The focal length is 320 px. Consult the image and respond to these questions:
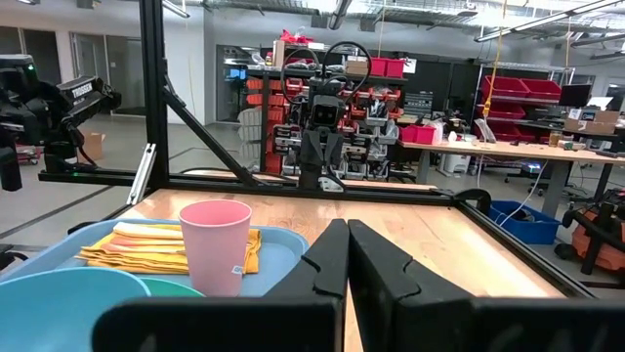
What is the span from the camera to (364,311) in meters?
0.079

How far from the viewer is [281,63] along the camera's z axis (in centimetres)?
268.2

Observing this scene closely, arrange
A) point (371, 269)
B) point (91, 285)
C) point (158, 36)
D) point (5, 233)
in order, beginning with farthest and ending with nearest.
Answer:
point (5, 233)
point (158, 36)
point (91, 285)
point (371, 269)

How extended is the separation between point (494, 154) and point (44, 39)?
604.0 centimetres

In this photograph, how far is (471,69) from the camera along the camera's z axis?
380.1 cm

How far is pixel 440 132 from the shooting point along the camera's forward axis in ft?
8.085

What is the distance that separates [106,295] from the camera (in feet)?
0.820

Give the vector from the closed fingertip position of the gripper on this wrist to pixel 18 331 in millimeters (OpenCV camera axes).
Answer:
(-241, 100, 135)

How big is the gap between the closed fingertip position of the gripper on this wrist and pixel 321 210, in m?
0.583

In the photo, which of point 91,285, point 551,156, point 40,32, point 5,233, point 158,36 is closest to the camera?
point 91,285

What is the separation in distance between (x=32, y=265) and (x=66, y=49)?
5765mm

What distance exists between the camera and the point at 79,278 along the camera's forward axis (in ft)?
0.846

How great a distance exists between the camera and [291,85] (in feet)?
7.558

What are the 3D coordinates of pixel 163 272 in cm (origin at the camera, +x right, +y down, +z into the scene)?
(-20.0, 12.4, 41.7)

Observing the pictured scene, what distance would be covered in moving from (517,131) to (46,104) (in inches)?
162.02

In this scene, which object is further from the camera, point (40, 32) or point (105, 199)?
point (40, 32)

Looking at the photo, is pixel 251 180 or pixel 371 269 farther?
pixel 251 180

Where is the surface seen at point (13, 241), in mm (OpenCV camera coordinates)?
(-1947, 401, 2026)

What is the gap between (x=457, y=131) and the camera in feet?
9.153

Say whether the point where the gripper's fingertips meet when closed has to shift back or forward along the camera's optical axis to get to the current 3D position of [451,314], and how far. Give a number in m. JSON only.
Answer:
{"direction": "back", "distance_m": 0.072}

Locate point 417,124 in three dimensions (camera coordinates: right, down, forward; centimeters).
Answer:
(84.0, -43.9, 255.7)

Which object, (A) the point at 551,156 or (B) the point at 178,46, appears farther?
(B) the point at 178,46

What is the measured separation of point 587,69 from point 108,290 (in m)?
6.064

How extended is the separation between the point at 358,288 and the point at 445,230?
0.615 meters

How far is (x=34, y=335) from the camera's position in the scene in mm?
248

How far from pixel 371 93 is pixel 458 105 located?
2200 millimetres

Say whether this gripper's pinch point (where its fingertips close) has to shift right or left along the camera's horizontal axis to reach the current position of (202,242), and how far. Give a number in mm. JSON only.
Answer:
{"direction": "left", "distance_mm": 125}
